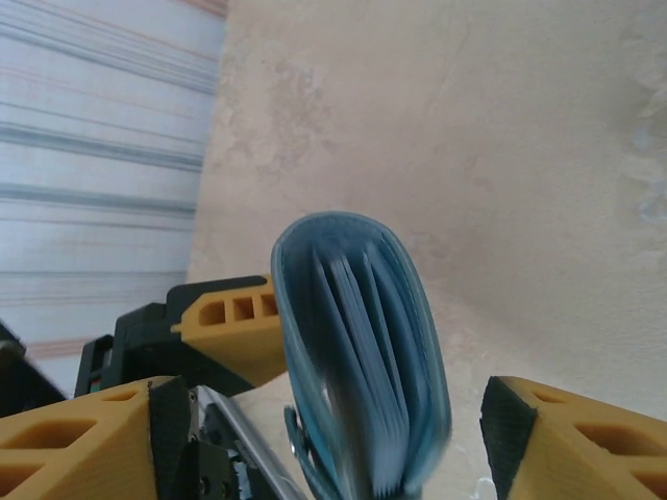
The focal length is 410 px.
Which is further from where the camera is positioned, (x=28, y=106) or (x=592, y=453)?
(x=28, y=106)

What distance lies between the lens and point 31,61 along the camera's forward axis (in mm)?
475

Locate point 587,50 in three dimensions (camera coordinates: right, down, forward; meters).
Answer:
(0.124, -0.095, 0.196)

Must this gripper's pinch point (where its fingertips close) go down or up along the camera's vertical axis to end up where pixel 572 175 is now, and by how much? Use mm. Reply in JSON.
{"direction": "up", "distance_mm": 69}

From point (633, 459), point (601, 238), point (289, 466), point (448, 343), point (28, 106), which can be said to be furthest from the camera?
point (28, 106)

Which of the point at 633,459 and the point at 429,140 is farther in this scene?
the point at 429,140

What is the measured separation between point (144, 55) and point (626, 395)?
2.004 feet

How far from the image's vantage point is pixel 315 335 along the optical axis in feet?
0.379

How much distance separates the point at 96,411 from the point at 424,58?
0.274 meters

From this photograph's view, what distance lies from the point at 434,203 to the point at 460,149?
3.7 centimetres

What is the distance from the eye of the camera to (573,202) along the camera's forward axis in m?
0.199

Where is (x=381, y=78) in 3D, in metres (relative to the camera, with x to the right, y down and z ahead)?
(0.038, -0.125, 0.303)

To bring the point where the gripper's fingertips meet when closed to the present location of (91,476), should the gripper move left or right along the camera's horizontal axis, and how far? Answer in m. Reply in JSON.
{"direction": "left", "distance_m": 0.036}

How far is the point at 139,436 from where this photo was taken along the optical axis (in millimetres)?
73

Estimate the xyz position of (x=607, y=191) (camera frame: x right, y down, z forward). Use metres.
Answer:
(0.128, -0.026, 0.188)

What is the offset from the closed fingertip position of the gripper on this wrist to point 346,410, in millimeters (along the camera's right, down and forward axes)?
(3, 10, 15)

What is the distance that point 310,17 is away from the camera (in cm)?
37.8

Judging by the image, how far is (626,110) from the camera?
7.20 inches

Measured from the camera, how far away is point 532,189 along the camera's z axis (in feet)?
0.705

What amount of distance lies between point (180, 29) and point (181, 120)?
0.119 meters

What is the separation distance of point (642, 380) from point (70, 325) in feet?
2.186

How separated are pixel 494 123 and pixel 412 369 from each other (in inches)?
6.86

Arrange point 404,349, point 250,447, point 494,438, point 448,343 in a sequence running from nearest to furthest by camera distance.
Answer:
point 494,438 → point 404,349 → point 448,343 → point 250,447

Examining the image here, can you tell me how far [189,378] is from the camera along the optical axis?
0.171m

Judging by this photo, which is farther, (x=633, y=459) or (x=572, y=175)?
(x=572, y=175)

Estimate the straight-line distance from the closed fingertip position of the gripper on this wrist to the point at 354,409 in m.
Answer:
0.018

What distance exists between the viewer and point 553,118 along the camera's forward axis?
207 mm
